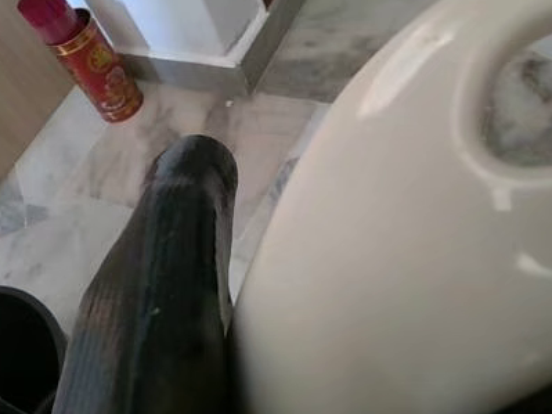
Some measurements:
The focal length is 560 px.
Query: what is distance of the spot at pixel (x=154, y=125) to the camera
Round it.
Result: 112 cm
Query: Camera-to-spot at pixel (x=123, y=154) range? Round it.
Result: 110 cm
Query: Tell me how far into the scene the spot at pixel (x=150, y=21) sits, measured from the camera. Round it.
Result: 102 cm
